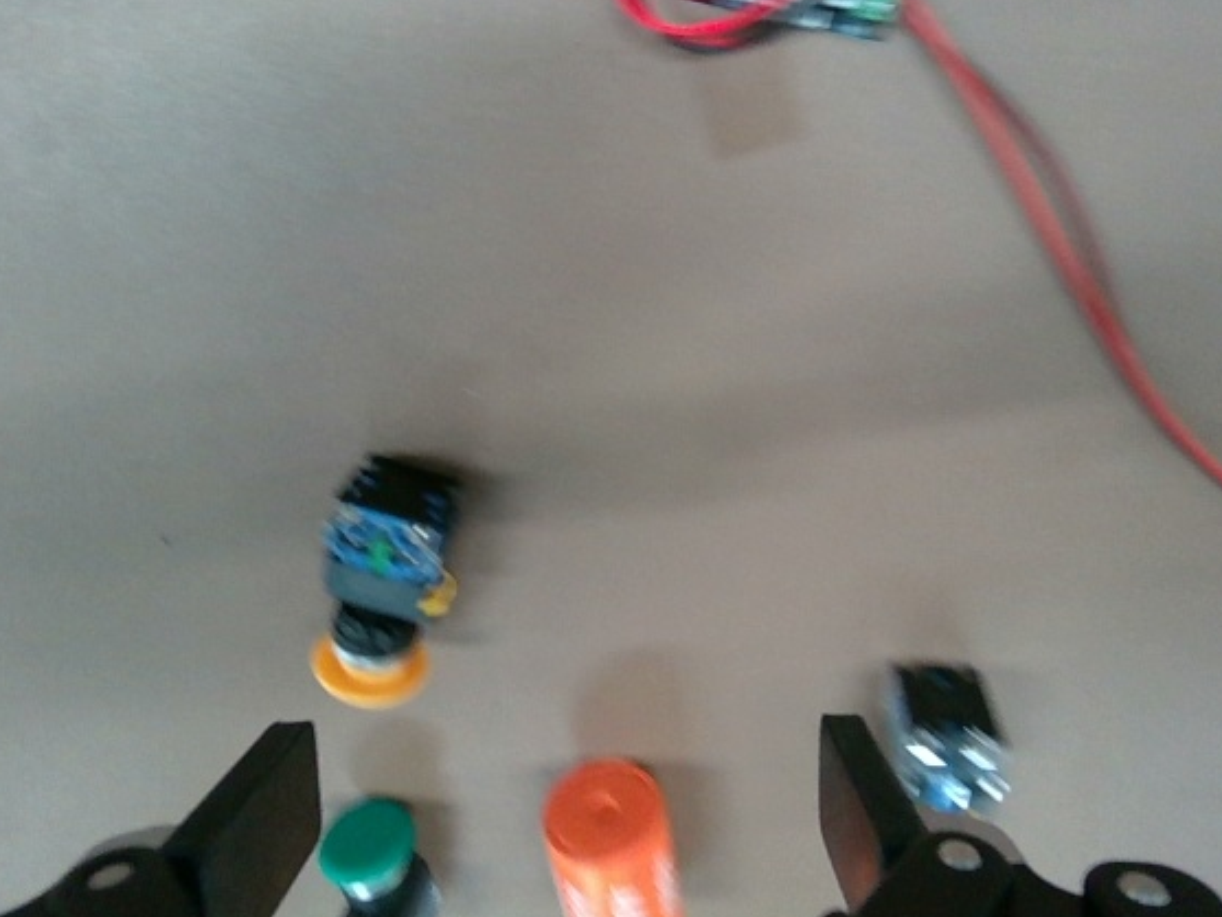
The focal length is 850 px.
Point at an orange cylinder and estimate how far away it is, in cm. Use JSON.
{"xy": [608, 839], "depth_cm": 30.5}
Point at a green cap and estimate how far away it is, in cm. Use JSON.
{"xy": [369, 843], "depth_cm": 34.4}
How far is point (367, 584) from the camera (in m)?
0.27
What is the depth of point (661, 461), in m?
0.27
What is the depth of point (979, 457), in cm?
25.4
